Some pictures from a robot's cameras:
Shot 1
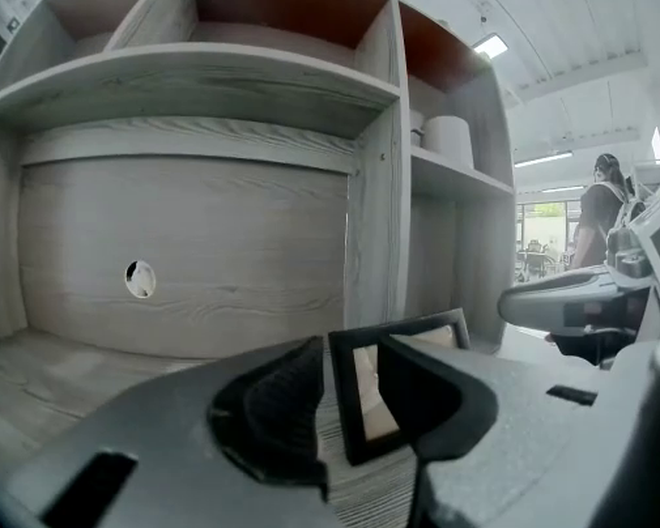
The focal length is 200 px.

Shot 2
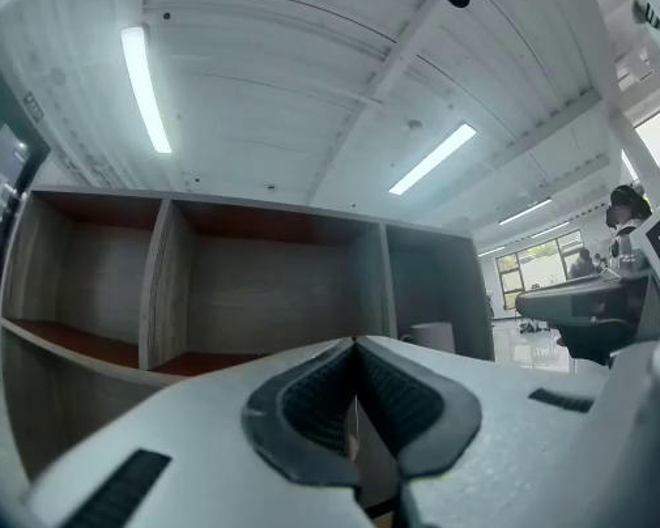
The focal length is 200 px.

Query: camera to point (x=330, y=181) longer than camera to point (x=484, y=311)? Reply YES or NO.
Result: YES
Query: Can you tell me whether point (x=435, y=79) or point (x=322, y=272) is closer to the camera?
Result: point (x=322, y=272)
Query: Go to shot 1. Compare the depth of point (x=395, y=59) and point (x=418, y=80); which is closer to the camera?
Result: point (x=395, y=59)
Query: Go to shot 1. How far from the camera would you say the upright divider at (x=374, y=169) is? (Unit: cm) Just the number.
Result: 21.4
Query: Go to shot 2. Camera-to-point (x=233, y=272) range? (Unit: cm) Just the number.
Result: 34.3
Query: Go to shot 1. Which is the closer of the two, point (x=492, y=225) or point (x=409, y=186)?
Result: point (x=409, y=186)
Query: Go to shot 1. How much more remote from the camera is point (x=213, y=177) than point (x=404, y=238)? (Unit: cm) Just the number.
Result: 5.6
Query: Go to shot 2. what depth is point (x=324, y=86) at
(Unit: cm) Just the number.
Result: 114.4
